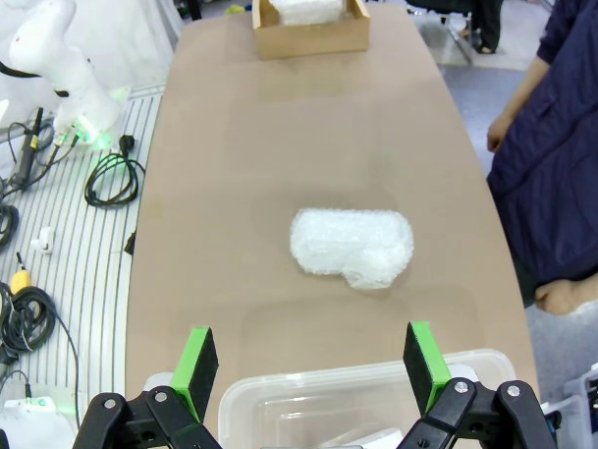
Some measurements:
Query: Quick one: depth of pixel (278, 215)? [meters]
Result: Around 0.552 m.
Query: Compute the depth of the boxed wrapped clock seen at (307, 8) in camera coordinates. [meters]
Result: Looks like 0.731 m.
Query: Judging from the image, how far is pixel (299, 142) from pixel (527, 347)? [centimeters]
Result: The distance is about 49.8 cm.
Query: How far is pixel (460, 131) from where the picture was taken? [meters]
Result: I'd estimate 0.608 m.
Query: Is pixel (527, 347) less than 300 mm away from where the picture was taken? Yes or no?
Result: no
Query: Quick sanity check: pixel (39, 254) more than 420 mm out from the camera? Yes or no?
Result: yes
